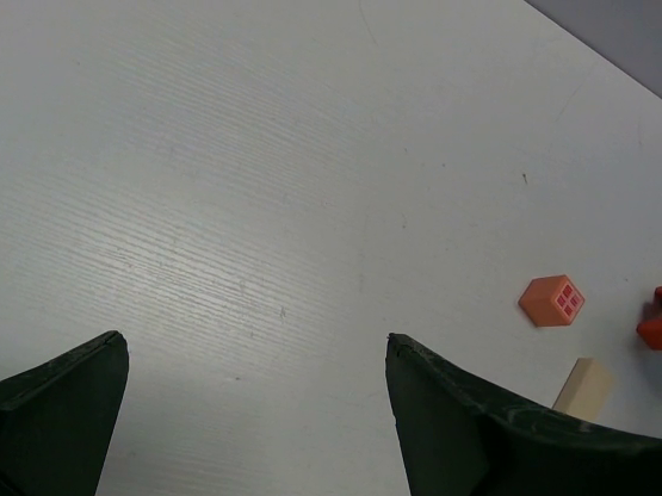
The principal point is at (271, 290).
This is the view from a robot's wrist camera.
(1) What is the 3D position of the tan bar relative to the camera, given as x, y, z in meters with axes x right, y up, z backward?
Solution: (0.263, -0.081, -0.388)
